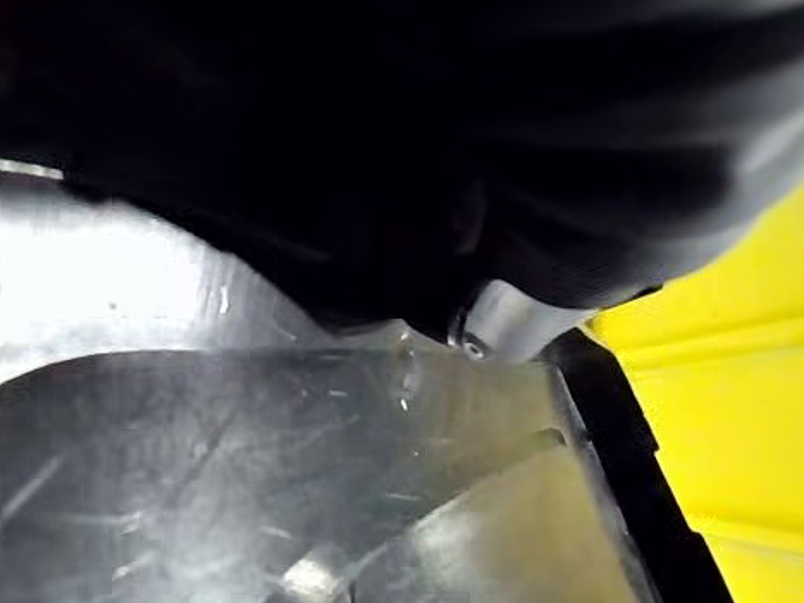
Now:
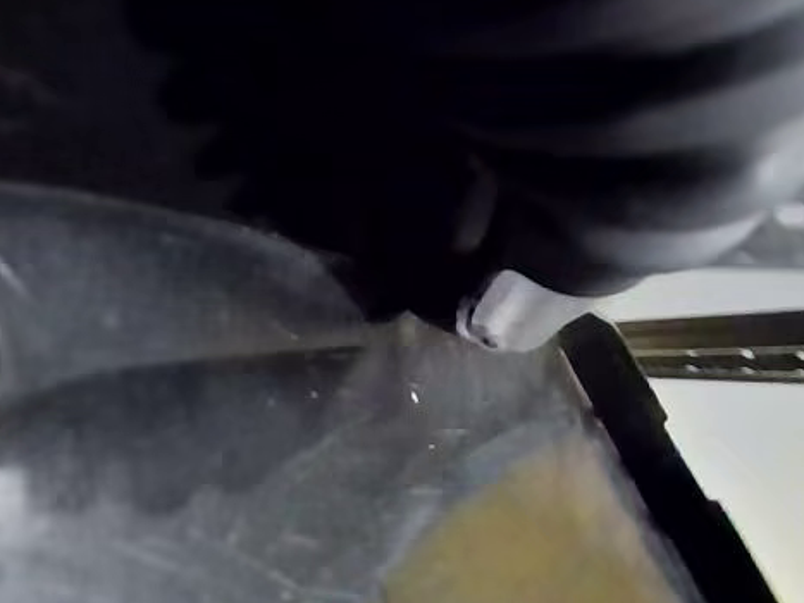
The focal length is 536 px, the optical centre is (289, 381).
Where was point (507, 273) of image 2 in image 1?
on the gripper
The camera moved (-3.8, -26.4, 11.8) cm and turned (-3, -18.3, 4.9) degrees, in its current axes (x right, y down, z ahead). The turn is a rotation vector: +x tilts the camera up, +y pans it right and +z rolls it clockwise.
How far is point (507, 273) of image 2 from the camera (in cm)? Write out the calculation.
Match in image 1: it moves with the camera, so can't triangulate
Depth by eye ≈ 7.7 cm
